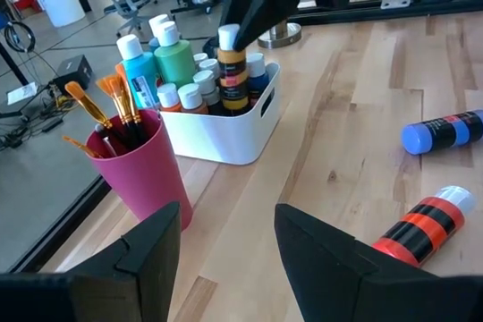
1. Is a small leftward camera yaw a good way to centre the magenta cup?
Yes.
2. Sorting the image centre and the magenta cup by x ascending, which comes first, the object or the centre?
The object.
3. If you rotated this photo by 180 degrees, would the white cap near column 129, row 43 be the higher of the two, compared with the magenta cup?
No.
